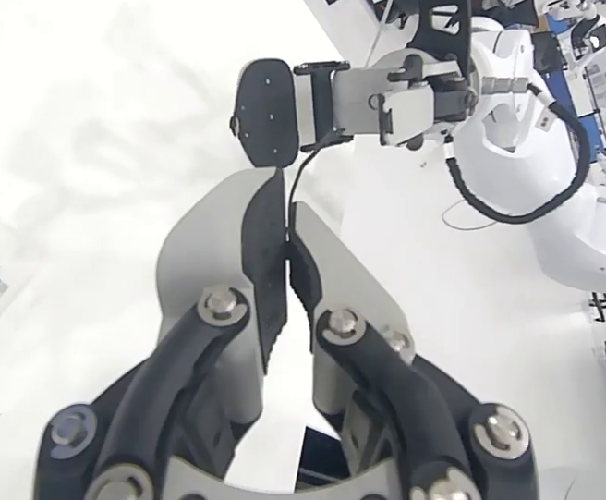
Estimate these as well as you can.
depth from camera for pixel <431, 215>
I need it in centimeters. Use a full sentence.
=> Pixel <431, 215> appears at a camera distance of 294.2 centimeters.
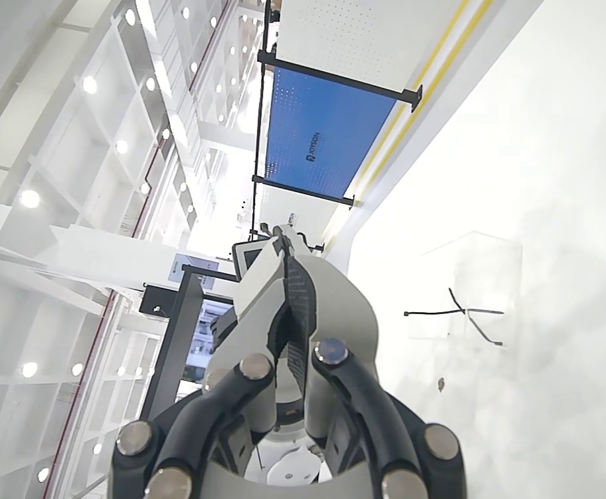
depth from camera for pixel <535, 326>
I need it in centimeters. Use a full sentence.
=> Pixel <535, 326> appears at a camera distance of 23.4 centimeters.
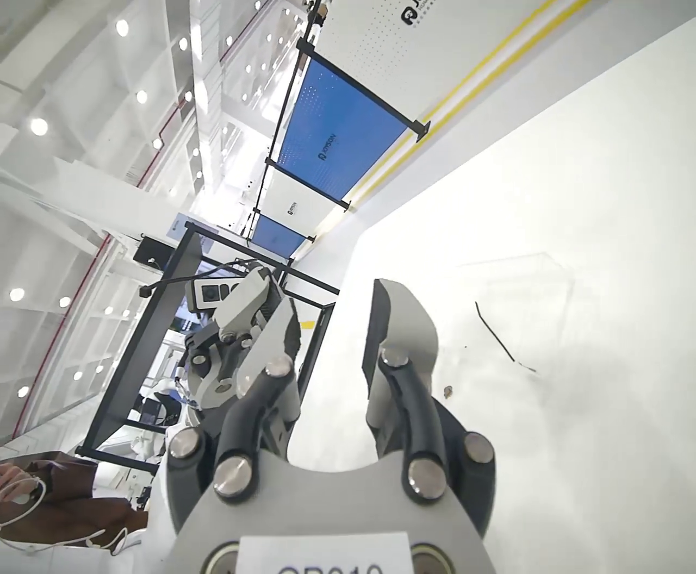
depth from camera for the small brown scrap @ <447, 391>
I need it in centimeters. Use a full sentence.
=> The small brown scrap @ <447, 391> appears at a camera distance of 28.7 centimeters.
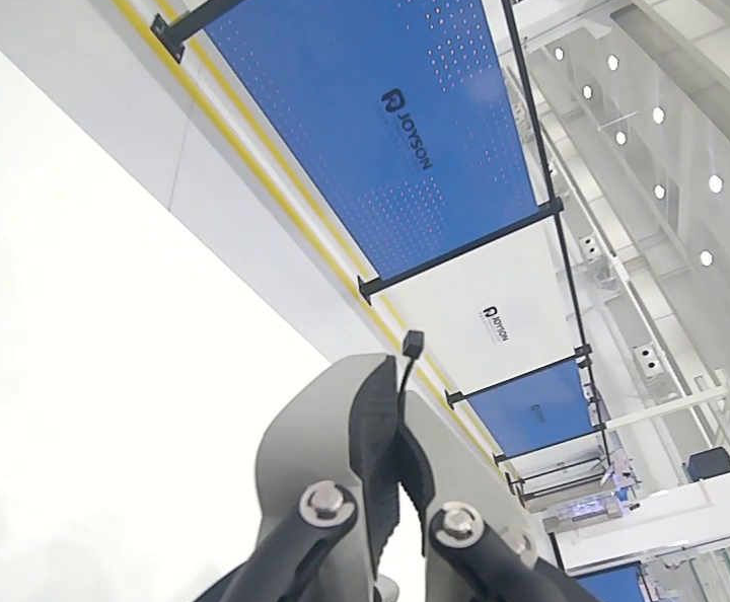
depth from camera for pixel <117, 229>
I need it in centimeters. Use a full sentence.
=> Pixel <117, 229> appears at a camera distance of 33.0 centimeters.
